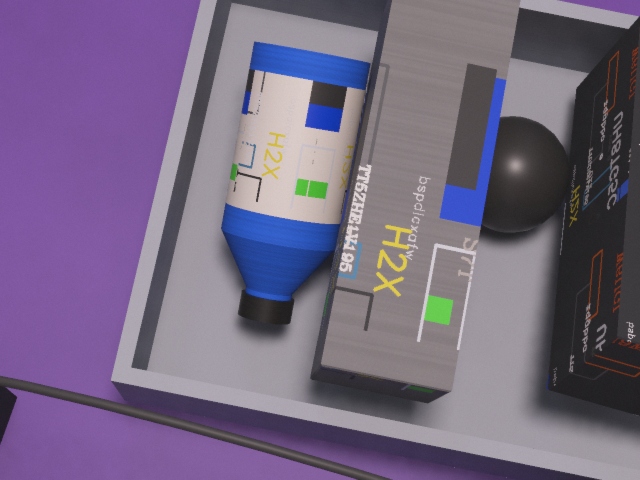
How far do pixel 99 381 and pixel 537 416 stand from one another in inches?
9.91

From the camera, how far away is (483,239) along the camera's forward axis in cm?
83.3

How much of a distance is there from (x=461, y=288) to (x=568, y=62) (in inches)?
8.38

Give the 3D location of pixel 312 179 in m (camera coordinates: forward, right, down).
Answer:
(0.749, -0.004, -0.032)

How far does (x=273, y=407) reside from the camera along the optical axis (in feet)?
2.399

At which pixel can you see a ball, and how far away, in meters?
(524, 176), 0.775 meters

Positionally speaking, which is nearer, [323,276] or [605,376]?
[605,376]

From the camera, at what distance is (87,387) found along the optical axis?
80.5 centimetres

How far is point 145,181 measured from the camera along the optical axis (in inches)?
32.96

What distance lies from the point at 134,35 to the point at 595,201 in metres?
0.301

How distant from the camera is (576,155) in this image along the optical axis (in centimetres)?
80.0

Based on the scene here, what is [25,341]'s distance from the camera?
811 mm

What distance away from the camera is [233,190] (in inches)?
30.07

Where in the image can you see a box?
(416, 198)

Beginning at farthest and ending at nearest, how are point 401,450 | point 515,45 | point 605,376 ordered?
point 515,45 > point 401,450 > point 605,376

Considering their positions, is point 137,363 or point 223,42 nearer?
point 137,363

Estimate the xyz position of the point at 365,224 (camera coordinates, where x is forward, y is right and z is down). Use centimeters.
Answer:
(70.7, 2.3, -0.8)

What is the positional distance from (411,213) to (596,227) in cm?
10.3

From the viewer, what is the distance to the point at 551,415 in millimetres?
808
